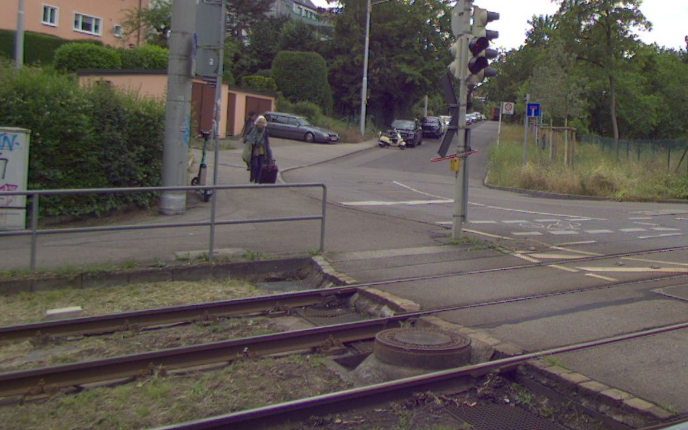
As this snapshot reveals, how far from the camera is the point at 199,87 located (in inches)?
1356

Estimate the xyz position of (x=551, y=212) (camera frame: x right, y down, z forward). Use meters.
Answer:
(3.87, -0.03, 12.66)

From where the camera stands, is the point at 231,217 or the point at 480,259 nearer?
the point at 480,259

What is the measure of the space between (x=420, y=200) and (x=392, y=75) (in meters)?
35.2

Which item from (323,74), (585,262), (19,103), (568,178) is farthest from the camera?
(323,74)

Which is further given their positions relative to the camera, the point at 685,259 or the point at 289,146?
the point at 289,146

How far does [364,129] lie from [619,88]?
36.1 meters

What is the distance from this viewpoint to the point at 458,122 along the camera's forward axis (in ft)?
34.2

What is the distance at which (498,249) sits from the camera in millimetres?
9395

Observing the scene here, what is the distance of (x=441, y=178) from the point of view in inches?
841

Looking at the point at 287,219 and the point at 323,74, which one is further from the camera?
the point at 323,74

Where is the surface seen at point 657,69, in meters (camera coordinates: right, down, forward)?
(35.00, -15.41, 73.68)

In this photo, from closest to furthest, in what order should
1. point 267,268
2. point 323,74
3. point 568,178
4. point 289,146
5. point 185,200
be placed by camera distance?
1. point 267,268
2. point 185,200
3. point 568,178
4. point 289,146
5. point 323,74

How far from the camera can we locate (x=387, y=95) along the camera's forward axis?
5564 centimetres

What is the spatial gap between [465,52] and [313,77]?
36.1m

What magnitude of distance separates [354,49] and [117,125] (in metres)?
38.0

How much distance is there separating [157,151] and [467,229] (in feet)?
19.6

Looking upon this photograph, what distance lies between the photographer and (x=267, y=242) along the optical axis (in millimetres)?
9500

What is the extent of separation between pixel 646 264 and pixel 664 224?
3.91 metres

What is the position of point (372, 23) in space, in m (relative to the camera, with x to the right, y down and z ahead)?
(2.08, -13.09, 48.89)

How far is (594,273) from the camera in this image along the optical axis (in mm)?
7692

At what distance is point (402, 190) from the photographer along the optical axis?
15.9 meters

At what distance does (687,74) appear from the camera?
234 ft
